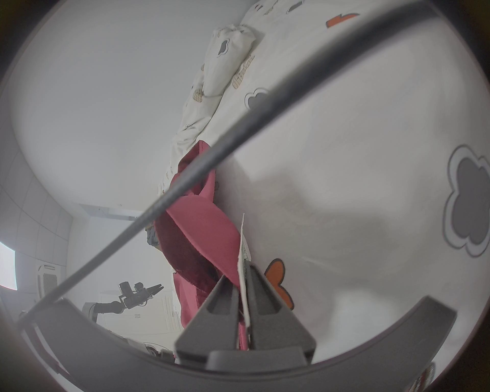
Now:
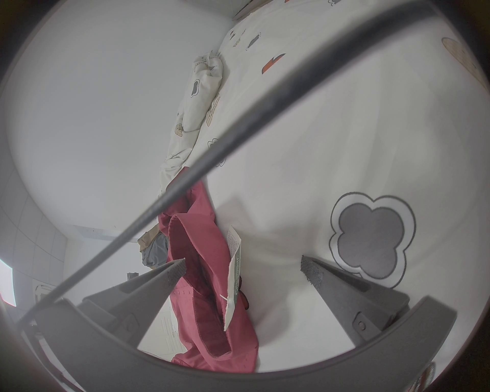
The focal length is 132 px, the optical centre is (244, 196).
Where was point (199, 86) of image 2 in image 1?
[230, 44]
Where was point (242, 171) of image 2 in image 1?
[312, 123]
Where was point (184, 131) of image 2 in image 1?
[205, 96]
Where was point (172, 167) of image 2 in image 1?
[185, 139]
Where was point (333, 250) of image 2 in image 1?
moved
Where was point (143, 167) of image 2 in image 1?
[152, 143]
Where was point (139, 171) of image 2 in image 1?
[148, 148]
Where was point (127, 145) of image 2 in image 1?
[137, 120]
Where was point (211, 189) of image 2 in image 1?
[246, 154]
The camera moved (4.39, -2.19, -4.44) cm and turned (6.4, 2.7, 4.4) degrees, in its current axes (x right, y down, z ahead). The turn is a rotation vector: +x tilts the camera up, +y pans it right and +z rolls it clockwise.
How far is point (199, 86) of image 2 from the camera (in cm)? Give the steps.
Same point in image 1: (230, 44)
Lens distortion: too large to triangulate
Depth by eye: about 24.4 cm
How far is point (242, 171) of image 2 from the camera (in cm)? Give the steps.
Same point in image 1: (312, 123)
Lens distortion: too large to triangulate
Depth by eye: about 13.6 cm
